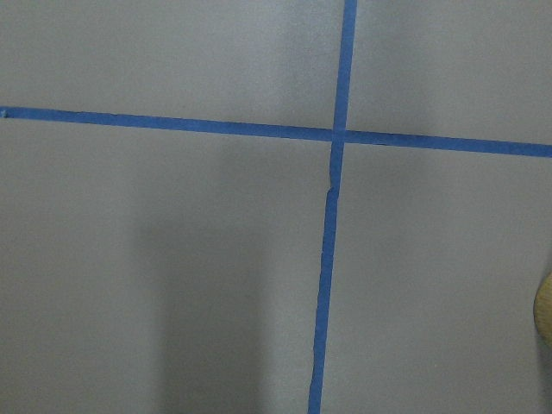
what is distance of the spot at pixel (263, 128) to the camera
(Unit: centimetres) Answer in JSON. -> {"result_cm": 33.1}
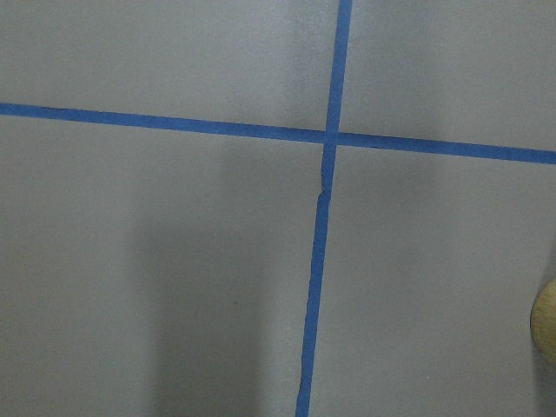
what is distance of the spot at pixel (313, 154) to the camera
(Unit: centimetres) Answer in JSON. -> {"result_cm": 32.0}
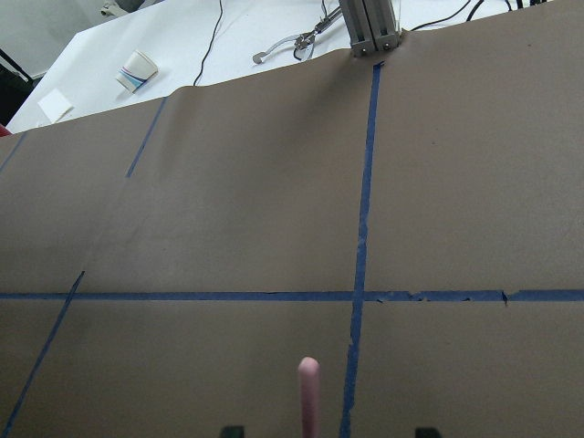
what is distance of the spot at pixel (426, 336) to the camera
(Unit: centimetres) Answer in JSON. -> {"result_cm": 36.4}
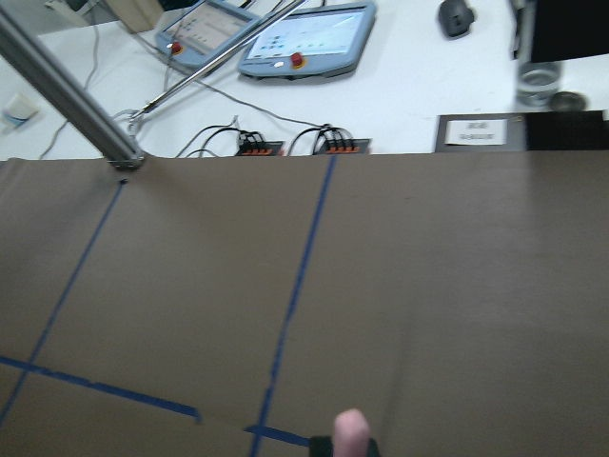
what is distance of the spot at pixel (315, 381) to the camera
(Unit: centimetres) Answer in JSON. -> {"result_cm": 50.5}
